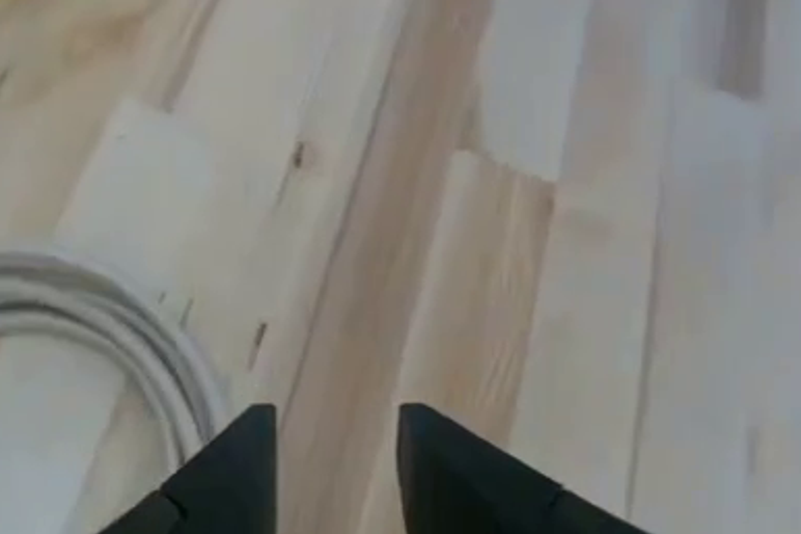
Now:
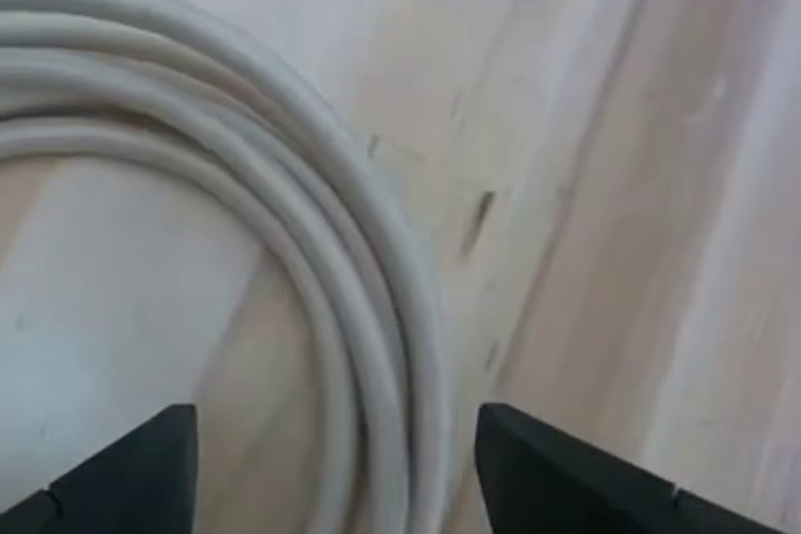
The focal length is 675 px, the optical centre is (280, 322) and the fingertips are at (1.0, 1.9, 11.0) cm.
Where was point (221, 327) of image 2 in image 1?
[103, 427]
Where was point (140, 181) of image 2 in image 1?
[49, 344]
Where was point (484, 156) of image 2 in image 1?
[259, 301]
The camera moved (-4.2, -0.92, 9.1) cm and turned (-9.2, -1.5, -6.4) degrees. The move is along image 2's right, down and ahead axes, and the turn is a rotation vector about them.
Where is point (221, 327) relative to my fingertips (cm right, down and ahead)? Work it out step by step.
Match in image 1: (103, 427)
Lens distortion: small
Corrected for the turn = (103, 427) rotated by (9.2, 1.5, 6.4) degrees = (119, 299)
Parallax in x = 119 - 221 = -102 px
Pixels from centre = 119 - 280 = -161 px
Depth = (focal length * move right - pixels from centre * move ahead) / parallax = (675 * (-4.2) - (-161) * 9.1) / (-102) = (-2835 - (-1465.1)) / (-102) = -1369.9 / (-102) = 13.4 cm
Right of the camera = (x - centre x) * depth / focal length = (221 - 280) * 13.4 / 675 = -1.2 cm
Down from the camera = (y - centre y) * depth / focal length = (327 - 322) * 13.4 / 675 = 0.1 cm
From the fingertips = (right, down, depth) - fingertips = (-1.2, 0.1, 13.4) - (1.0, 1.9, 11.0) = (-2.2, -1.8, 2.4) cm
Between the fingers? no
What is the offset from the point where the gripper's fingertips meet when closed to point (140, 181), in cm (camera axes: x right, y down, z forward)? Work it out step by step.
Match in image 1: (49, 344)
Lens distortion: small
Corrected for the turn = (49, 344) rotated by (9.2, 1.5, 6.4) degrees = (71, 211)
Parallax in x = 71 - 140 = -69 px
Pixels from centre = 71 - 280 = -209 px
Depth = (focal length * move right - pixels from centre * move ahead) / parallax = (675 * (-4.2) - (-209) * 9.1) / (-69) = (-2835 - (-1901.9)) / (-69) = -933.1 / (-69) = 13.5 cm
Right of the camera = (x - centre x) * depth / focal length = (140 - 280) * 13.5 / 675 = -2.8 cm
Down from the camera = (y - centre y) * depth / focal length = (181 - 322) * 13.5 / 675 = -2.8 cm
From the fingertips = (right, down, depth) - fingertips = (-2.8, -2.8, 13.5) - (1.0, 1.9, 11.0) = (-3.8, -4.7, 2.5) cm
Between the fingers? no
